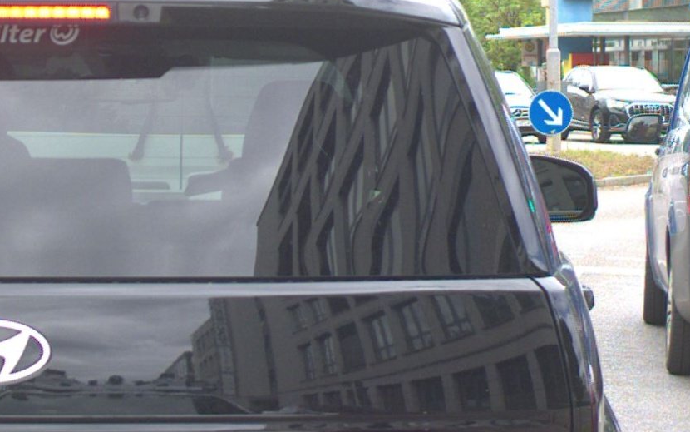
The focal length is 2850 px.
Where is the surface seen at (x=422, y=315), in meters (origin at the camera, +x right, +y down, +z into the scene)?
(0.11, 0.13, 3.88)

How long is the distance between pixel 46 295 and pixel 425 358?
0.51m

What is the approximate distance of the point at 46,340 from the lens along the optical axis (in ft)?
12.3

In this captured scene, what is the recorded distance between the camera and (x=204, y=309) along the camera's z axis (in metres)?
3.72

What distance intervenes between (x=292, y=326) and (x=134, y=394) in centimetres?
23

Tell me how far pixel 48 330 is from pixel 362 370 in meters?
0.42

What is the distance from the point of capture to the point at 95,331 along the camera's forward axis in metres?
3.80

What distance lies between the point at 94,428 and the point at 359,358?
36cm

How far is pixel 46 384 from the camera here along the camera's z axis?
12.2ft

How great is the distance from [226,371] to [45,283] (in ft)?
0.88

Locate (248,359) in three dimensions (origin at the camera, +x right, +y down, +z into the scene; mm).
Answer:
(-128, 188, 3774)

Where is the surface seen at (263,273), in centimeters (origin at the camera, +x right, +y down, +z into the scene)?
(-11, 8, 397)

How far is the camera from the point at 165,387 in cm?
381

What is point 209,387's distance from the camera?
12.4ft

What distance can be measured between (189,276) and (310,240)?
0.62 feet

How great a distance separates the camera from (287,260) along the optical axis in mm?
3872

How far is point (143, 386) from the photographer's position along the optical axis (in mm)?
3814

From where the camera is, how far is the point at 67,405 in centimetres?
378
